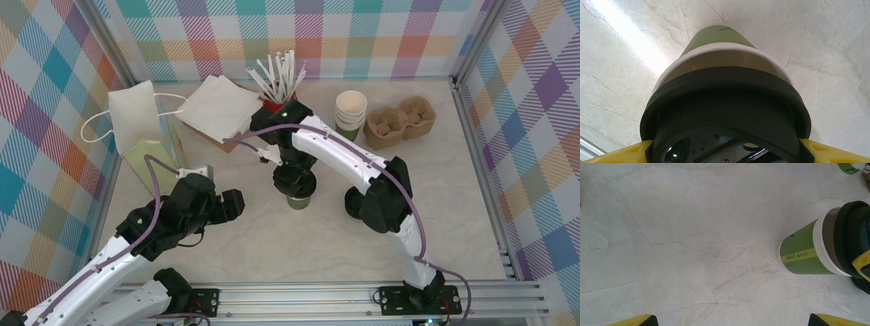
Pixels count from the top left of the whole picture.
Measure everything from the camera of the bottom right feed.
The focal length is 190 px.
Please estimate the fingertips' distance from the black lid located at (850,233). [centimeters]
Approximately 17.0 cm.
